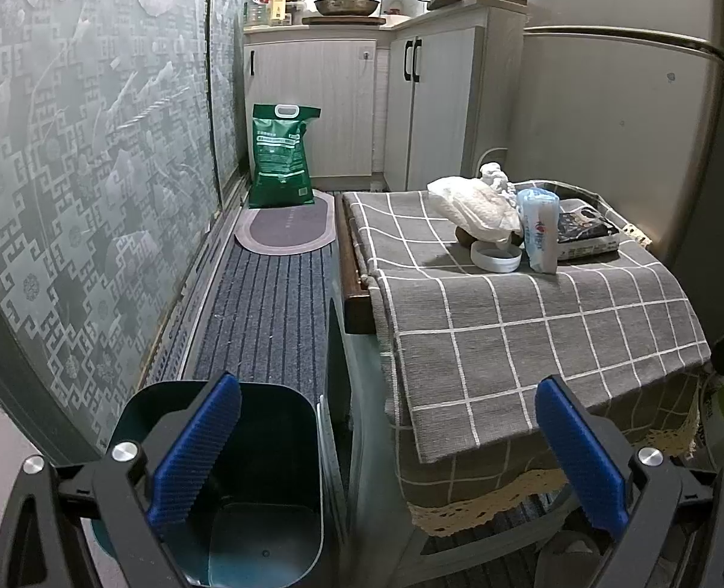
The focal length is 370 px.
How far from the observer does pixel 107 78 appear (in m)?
0.383

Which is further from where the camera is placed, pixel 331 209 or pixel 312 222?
pixel 331 209

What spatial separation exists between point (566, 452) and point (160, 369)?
2.263ft

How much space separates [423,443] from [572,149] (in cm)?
45.5

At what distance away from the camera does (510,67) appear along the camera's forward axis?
0.554 m

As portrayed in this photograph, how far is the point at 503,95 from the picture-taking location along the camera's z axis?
587 millimetres

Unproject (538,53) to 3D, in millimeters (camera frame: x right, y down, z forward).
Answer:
(282, -388, 455)

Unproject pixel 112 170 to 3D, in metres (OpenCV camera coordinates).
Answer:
(-0.390, -0.182, 0.452)

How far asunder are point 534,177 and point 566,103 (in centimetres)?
14.9

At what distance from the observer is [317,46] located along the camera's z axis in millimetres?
1211

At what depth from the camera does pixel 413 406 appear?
0.599ft

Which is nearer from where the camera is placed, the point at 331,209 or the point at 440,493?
the point at 440,493

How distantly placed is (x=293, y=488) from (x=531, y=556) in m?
0.388

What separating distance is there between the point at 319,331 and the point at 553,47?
2.486ft

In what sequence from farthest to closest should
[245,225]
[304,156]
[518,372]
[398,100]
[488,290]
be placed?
[304,156], [245,225], [398,100], [488,290], [518,372]

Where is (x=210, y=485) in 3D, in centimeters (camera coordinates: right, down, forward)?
(-23.0, 29.1, 47.1)

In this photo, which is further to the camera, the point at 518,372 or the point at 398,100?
the point at 398,100

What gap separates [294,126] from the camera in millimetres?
1356

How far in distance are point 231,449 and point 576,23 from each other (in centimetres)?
75.0

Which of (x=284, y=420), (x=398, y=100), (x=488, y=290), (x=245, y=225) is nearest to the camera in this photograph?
(x=488, y=290)

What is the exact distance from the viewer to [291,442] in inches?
16.79

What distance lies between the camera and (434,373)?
191 millimetres

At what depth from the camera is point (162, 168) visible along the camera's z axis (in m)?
0.647
